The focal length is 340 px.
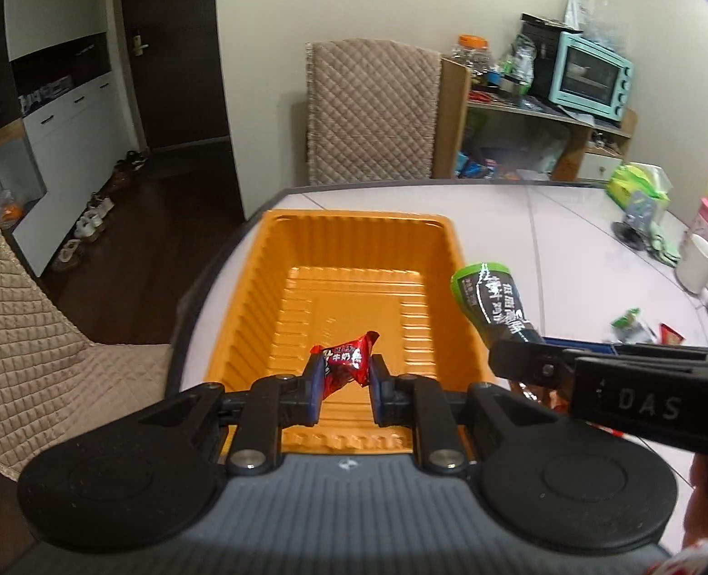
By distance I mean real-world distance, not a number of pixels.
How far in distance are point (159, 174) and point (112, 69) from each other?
1095 millimetres

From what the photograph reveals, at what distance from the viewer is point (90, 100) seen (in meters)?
1.579

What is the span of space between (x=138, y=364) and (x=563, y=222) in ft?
3.050

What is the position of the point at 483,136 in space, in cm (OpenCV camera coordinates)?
(57.9, -66.9, 132.1)

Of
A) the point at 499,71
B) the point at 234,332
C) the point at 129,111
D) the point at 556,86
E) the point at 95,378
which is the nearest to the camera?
the point at 234,332

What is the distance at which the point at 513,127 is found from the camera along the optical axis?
1.309 m

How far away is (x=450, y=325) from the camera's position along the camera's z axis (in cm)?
30.9

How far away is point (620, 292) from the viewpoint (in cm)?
39.6

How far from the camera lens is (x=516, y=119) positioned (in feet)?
4.229

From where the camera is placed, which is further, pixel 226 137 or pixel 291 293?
pixel 226 137

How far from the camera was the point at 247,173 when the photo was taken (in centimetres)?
135.1

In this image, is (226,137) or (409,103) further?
(226,137)

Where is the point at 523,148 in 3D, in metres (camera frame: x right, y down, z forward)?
(0.775, -0.628, 1.311)

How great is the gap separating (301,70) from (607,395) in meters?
1.320

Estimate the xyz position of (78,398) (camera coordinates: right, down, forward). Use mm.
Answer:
(-641, 266, 563)

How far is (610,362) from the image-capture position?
0.078 metres

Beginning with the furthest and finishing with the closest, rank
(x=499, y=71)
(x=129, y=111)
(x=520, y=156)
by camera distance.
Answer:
(x=129, y=111) → (x=520, y=156) → (x=499, y=71)

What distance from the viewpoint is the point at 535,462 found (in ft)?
0.177

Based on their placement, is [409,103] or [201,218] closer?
[409,103]

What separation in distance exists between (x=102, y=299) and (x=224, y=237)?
0.716 metres

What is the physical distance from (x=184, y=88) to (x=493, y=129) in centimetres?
235.4

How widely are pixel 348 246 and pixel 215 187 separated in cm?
192.2

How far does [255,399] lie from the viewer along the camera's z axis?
88 mm
